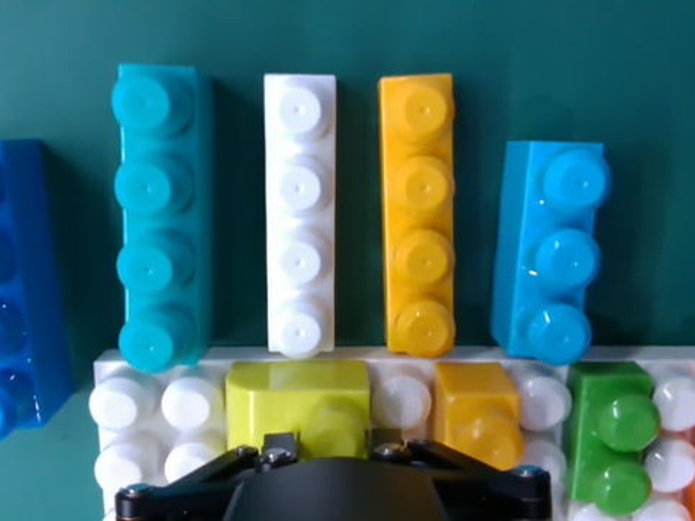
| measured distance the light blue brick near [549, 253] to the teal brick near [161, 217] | 16 centimetres. |
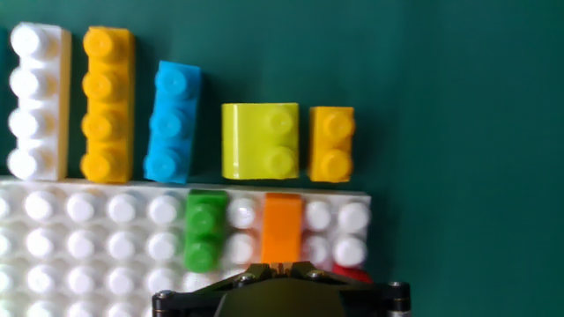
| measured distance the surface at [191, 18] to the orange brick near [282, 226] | 20 centimetres. |
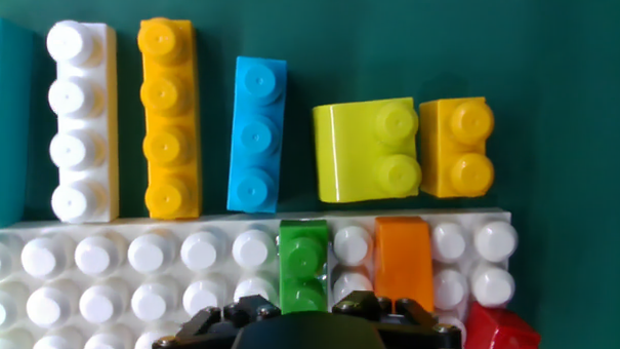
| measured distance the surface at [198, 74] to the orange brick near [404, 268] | 19 centimetres. |
